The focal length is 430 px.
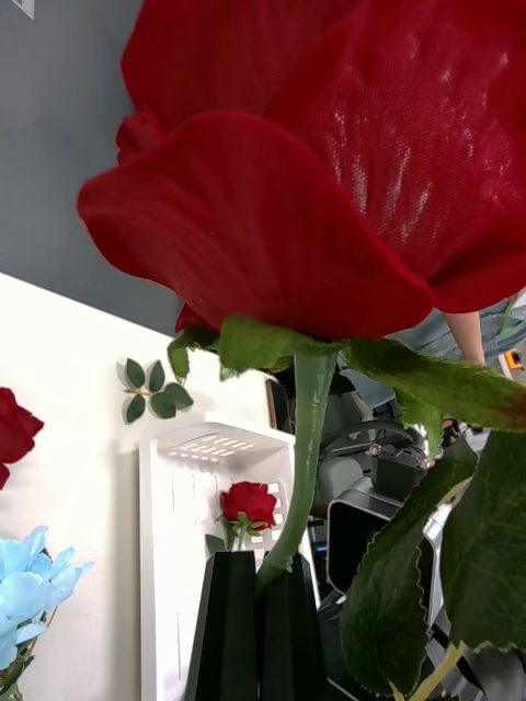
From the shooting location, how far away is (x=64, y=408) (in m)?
0.51

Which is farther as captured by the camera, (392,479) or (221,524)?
(221,524)

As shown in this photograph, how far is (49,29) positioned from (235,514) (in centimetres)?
230.5

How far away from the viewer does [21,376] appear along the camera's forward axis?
0.47 m

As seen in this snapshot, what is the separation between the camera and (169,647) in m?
0.52

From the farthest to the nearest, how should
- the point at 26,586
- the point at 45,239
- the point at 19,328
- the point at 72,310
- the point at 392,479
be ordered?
the point at 45,239 → the point at 72,310 → the point at 19,328 → the point at 26,586 → the point at 392,479

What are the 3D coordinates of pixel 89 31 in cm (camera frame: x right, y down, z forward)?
(-88.2, -165.0, 218.8)

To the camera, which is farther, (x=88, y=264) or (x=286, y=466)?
(x=88, y=264)

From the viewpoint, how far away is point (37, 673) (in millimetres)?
395

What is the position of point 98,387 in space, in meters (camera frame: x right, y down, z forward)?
(-0.213, 0.048, 0.562)

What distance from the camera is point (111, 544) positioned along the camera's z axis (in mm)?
505

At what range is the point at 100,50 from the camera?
2214 mm

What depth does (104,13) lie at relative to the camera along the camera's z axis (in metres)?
2.37

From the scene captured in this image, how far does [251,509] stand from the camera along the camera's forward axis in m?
0.65

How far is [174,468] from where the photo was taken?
62.4cm

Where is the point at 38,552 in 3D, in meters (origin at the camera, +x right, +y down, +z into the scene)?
(-0.180, 0.164, 0.346)

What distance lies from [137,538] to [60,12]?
2.50 m

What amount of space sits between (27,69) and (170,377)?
175.9 cm

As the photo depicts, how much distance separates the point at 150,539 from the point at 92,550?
0.07 meters

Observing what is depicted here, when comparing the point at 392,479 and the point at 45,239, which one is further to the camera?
the point at 45,239

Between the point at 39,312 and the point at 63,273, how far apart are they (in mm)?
1156

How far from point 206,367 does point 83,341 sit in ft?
0.90

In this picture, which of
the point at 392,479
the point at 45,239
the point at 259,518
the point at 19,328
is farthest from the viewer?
the point at 45,239
